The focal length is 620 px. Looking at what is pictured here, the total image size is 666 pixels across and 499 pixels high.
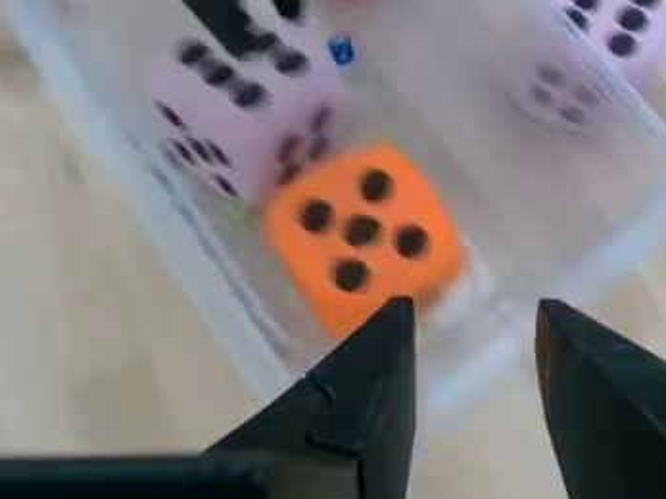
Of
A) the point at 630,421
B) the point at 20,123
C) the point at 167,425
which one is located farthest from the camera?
the point at 20,123

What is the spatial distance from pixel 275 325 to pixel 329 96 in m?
0.14

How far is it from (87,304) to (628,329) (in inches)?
12.61

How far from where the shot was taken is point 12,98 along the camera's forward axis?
0.42 metres

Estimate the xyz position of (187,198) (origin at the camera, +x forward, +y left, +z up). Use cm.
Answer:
(39.9, 8.7, 3.2)

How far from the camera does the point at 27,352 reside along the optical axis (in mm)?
379

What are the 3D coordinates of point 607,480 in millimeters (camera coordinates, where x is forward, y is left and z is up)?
(74, -34, -29)

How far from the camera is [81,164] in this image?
411 mm

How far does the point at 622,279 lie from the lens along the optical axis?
1.213ft

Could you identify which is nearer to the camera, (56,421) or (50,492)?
(50,492)

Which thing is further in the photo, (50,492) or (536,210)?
(536,210)

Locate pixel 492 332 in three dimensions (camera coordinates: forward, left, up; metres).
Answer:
(0.367, -0.096, -0.050)

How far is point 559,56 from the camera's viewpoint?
329 mm

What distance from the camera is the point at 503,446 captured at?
13.71 inches

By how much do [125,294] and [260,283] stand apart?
0.08 m

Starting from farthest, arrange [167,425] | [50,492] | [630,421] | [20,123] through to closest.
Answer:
[20,123] → [167,425] → [630,421] → [50,492]

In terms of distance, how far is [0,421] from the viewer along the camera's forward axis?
1.213 feet

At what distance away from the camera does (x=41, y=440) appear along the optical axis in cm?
36.6

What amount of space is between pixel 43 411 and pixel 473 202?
0.894 feet

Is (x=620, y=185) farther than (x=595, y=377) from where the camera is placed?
Yes

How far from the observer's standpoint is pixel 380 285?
0.29m

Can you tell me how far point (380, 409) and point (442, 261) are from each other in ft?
0.77

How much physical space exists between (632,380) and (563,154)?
355 millimetres
